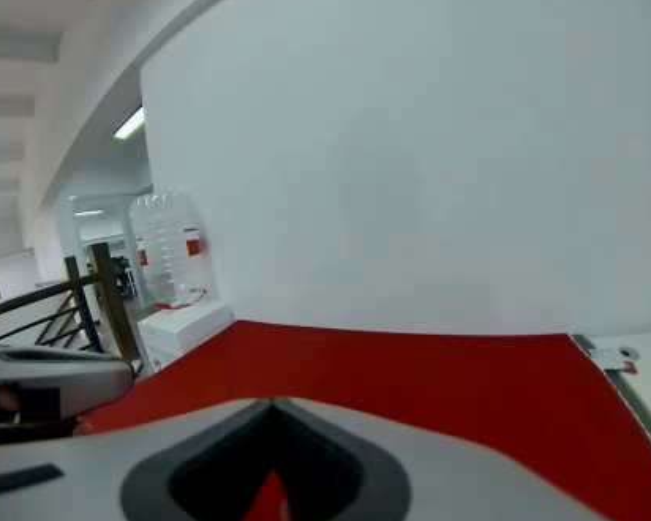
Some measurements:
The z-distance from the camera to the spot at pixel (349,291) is 751 millimetres.
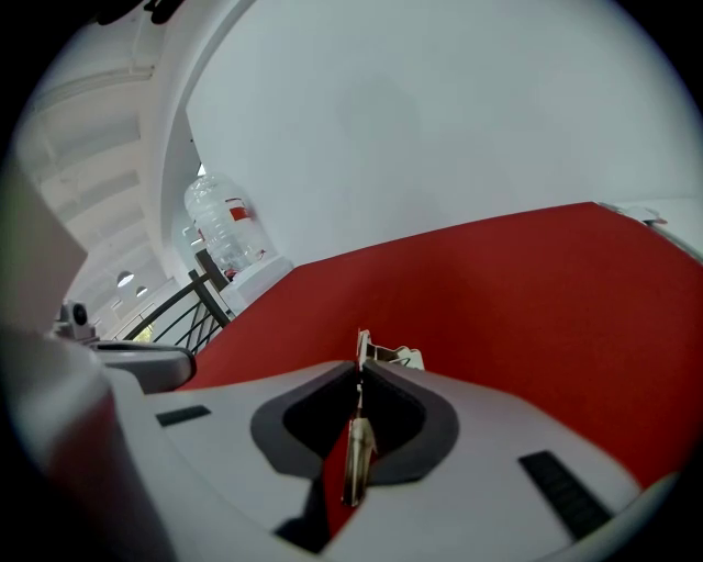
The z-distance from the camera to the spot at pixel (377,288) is 312 millimetres.
